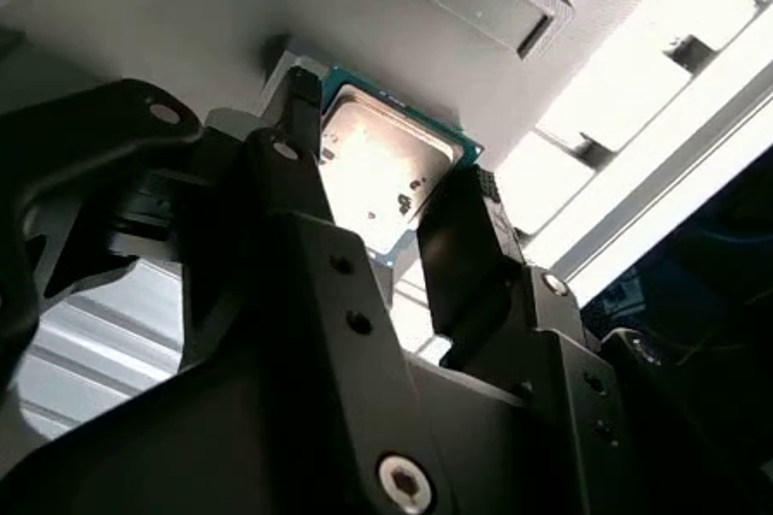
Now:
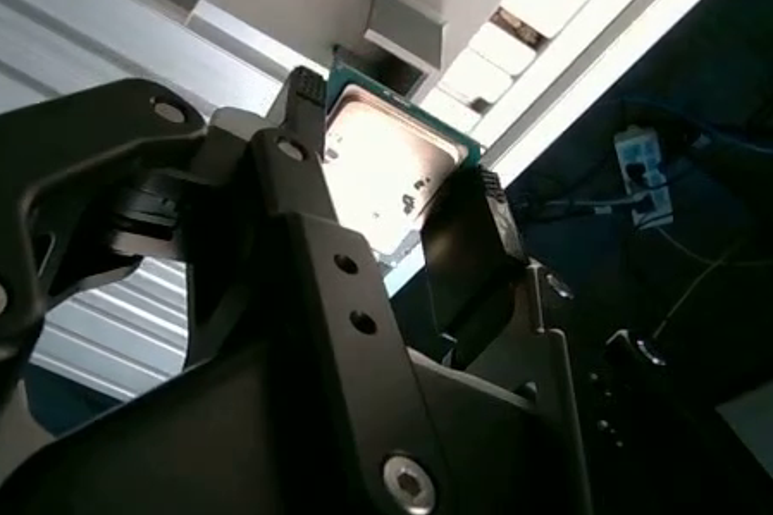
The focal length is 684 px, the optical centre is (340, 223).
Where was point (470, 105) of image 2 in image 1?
hidden
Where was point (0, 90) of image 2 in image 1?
out of view
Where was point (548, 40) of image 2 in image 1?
[527, 234]
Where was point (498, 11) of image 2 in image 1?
hidden
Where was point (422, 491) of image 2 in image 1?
on the gripper
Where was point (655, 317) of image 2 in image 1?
hidden
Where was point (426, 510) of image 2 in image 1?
on the gripper
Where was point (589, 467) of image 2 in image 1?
on the gripper
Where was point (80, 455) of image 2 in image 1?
on the gripper
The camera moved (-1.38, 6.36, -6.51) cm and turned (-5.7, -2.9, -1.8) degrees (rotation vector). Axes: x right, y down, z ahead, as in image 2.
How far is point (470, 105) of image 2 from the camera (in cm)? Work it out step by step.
In image 1: hidden, so can't triangulate
Depth by eye ≈ 32.8 cm
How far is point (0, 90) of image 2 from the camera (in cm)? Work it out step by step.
In image 1: out of view, so can't triangulate
Depth by eye ≈ 35.5 cm
